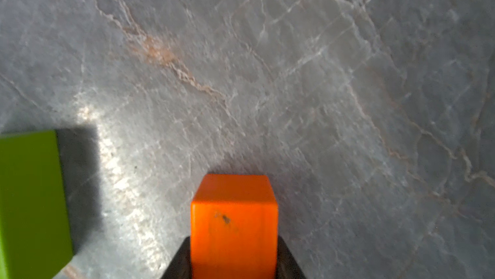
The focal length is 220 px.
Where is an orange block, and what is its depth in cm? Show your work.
Position in the image: (232, 217)
Endpoints: (189, 250), (277, 252)
Size in pixels = √((277 − 189)² + (252 − 250)²) = 88 px
Real size ≈ 3.0 cm
Depth = focal length × real size ÷ size in pixels = 220 × 3.0 ÷ 88 = 7.5 cm
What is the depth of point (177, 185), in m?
0.10
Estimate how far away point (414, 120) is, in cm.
10.0
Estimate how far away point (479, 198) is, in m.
0.10
